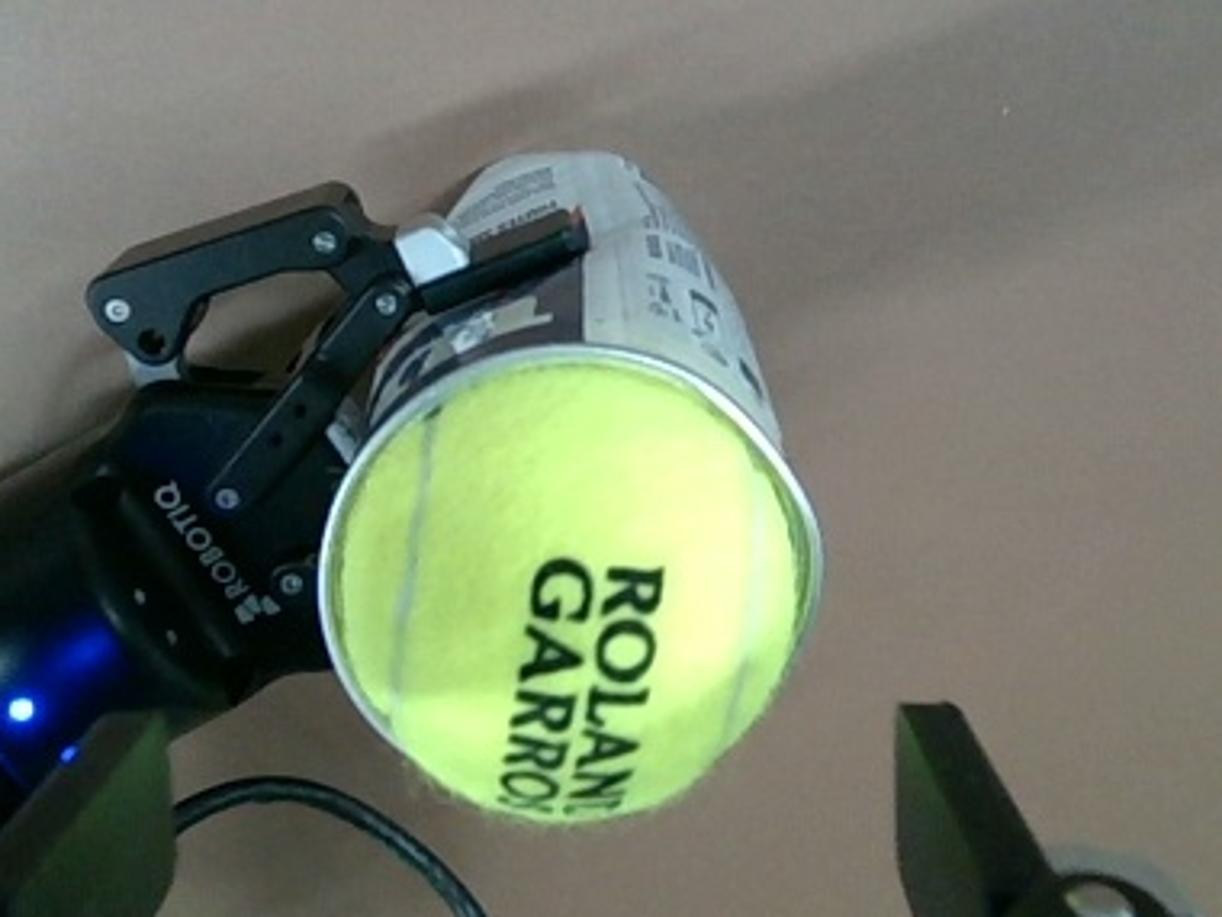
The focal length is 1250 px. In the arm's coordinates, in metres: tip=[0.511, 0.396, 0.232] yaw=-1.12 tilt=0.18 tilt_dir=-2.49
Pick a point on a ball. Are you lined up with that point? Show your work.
Ball: at (567, 593)
Going straight down, the gripper lands at: (538, 658)
Offset right in the picture ~ 0.005 m
Offset up in the picture ~ 0.010 m
Picture right, in the arm's axes = (cos(yaw), sin(yaw)) = (cos(-1.12), sin(-1.12)) = (0.436, -0.900)
Picture up, in the arm's axes = (-sin(yaw), cos(yaw)) = (0.900, 0.436)
Move = offset right * picture right + offset up * picture up = 0.005 * (0.436, -0.900) + 0.010 * (0.900, 0.436) = (0.011, 0.000) m
Target = tip + move = (0.511, 0.396) + (0.011, 0.000) = (0.522, 0.396) m
Distance to move = sqrt(0.011**2 + 0.000**2) = 0.011 m
Lined up (within 0.02 m)? 0.011 < 0.02, so yes
